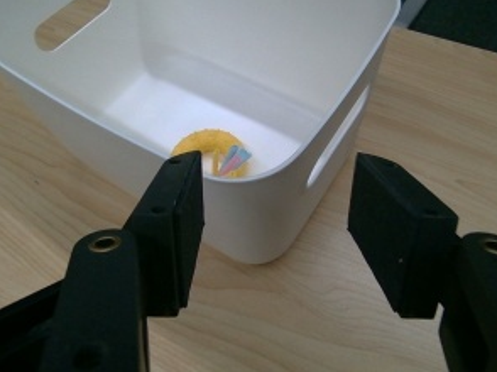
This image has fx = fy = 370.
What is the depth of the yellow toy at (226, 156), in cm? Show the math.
Actual size ~ 6.2 cm
Edges: (187, 137), (249, 168)
Size in the image = sqrt((249 - 187)**2 + (168 - 137)**2) = 69 px
Distance from the camera = focal length * actual size / size in the image = 370 * 6.2 / 69 = 33.2 cm
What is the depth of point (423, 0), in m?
1.354
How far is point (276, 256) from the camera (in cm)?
26.6
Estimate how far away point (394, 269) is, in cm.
8.3
